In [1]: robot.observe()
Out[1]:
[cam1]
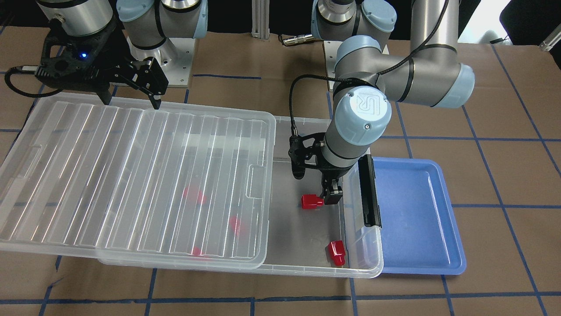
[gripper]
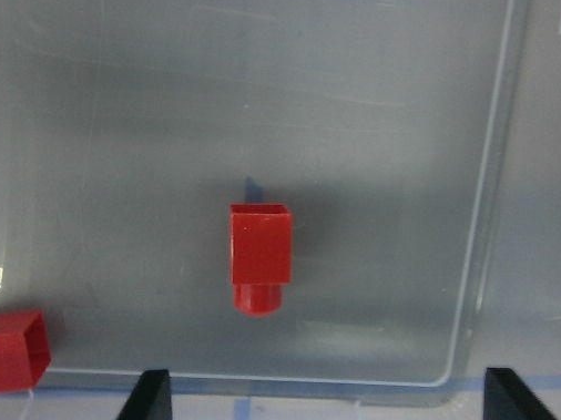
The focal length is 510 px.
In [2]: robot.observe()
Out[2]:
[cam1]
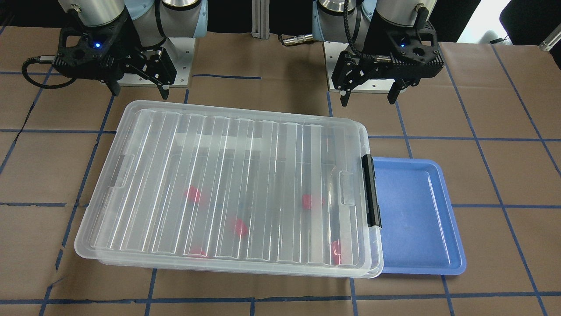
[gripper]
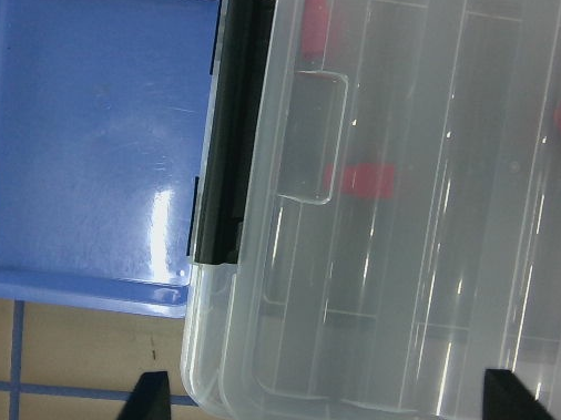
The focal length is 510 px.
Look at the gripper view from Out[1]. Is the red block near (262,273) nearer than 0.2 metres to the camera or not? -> no
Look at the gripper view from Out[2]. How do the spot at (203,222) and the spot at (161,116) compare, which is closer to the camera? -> That's the spot at (203,222).
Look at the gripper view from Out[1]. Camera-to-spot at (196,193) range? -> Looks like 0.290 metres.
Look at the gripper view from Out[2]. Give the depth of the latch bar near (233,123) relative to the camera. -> I'd estimate 0.326 metres.
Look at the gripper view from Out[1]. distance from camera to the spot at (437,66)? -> Somewhere near 0.294 metres.
